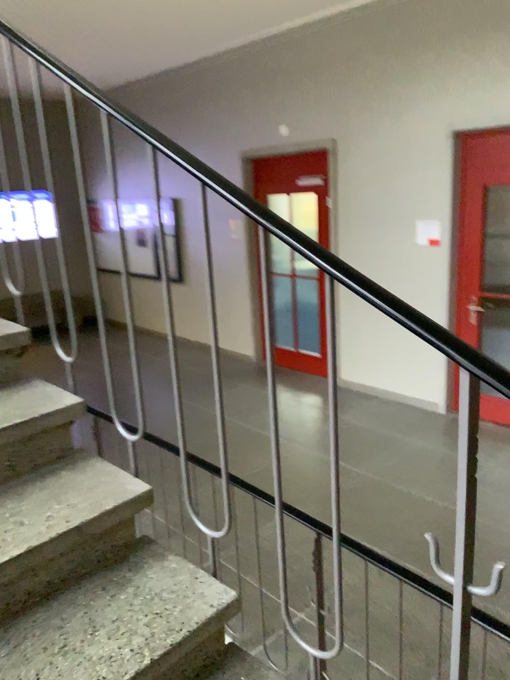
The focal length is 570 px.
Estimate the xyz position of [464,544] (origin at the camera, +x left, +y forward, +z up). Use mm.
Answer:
(-340, 915, -342)

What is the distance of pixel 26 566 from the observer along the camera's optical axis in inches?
48.0

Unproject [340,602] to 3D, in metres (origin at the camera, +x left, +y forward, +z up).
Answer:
(-0.38, 2.47, -1.18)

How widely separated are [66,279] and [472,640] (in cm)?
163

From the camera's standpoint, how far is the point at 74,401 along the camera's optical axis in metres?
1.56

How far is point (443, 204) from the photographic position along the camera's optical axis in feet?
15.6

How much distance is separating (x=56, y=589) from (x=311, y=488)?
2956 millimetres

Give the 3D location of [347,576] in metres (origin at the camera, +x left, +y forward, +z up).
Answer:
(-0.48, 2.91, -1.25)

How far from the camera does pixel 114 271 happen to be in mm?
1370

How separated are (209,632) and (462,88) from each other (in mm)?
4439

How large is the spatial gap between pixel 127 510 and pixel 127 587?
0.17 meters

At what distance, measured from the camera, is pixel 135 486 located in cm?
138

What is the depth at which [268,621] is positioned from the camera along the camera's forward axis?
2.68 metres

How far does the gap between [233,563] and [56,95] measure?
2.00 metres

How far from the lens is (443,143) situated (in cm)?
462

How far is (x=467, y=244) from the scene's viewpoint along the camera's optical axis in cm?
475

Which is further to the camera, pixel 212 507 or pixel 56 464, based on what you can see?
pixel 212 507

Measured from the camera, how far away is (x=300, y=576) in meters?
3.05

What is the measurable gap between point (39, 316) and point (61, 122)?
2.06 ft
